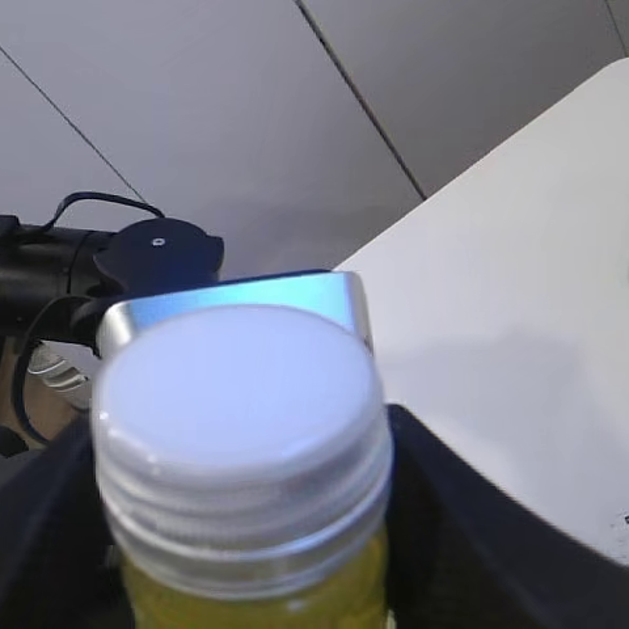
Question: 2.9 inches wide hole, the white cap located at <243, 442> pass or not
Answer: Yes

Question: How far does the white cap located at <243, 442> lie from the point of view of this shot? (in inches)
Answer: Roughly 3.1 inches from the viewpoint.

